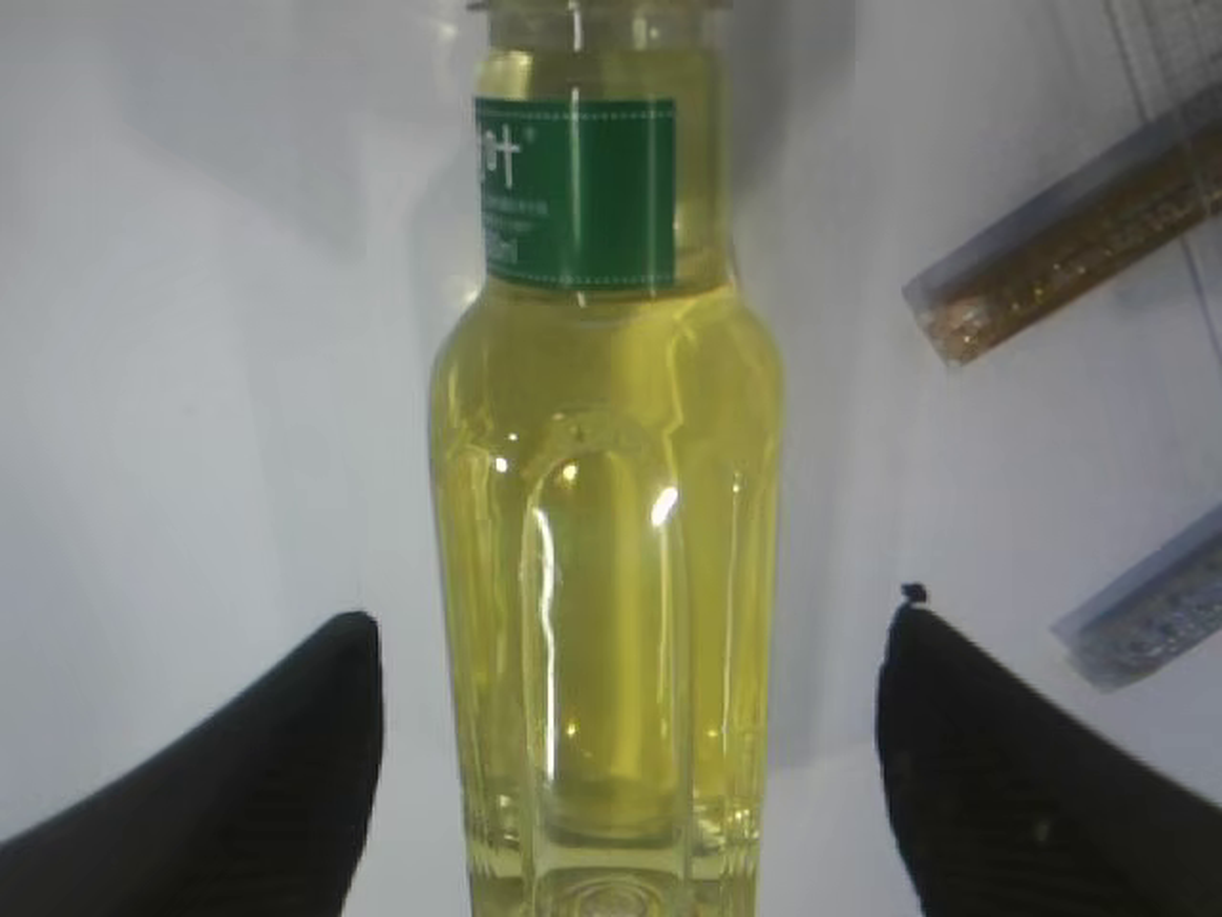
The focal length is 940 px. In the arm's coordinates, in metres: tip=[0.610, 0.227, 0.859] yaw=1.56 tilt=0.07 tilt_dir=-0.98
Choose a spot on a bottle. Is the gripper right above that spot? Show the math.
Bottle: at (604, 447)
Where the gripper would land: (640, 543)
Offset right in the image ≈ -0.006 m
Offset up in the image ≈ 0.017 m
Image right, in the arm's axes = (cos(yaw), sin(yaw)) = (cos(1.56), sin(1.56)) = (0.011, 1.000)
Image up, in the arm's axes = (-sin(yaw), cos(yaw)) = (-1.000, 0.011)
Move = offset right × image right + offset up × image up = -0.006 × (0.011, 1.000) + 0.017 × (-1.000, 0.011) = (-0.017, -0.006) m
Target = tip + move = (0.610, 0.227) + (-0.017, -0.006) = (0.593, 0.221) m
Length of the move = √((-0.017)² + (-0.006)²) = 0.018 m
Lined up (within 0.02 m)? 0.018 < 0.02, so yes
